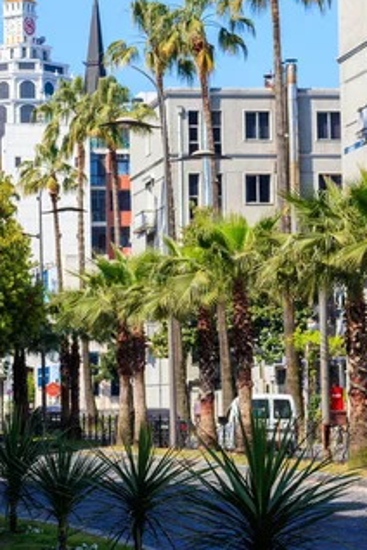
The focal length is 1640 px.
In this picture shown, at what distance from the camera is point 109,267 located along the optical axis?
172ft

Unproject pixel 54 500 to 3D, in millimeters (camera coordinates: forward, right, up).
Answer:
(16866, -1315, -2301)

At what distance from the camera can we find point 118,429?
54117mm

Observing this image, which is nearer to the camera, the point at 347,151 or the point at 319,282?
the point at 319,282

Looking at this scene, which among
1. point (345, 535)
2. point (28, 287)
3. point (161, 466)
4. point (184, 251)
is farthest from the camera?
point (28, 287)

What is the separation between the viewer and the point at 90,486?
53.1 ft

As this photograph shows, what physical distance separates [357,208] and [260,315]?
162 ft

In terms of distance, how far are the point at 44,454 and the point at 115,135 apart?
176 feet

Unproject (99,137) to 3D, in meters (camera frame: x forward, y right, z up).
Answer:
(74.35, -3.81, 6.24)

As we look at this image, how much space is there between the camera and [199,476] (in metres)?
11.0

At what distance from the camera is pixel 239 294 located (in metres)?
39.8

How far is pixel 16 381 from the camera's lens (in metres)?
61.0

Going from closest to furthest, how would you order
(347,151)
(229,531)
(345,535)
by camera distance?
(229,531)
(345,535)
(347,151)

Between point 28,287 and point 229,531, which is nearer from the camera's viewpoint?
point 229,531

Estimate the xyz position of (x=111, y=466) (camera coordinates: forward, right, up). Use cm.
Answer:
(1472, -64, -170)

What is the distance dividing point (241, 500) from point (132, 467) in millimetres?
3438

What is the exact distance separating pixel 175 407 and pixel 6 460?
31181 mm

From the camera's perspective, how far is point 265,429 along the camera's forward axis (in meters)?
10.5

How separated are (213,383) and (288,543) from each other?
33.4 m

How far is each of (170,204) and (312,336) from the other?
12616 millimetres

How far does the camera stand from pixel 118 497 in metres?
14.1

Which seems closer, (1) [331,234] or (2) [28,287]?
(1) [331,234]

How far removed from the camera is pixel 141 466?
13873mm
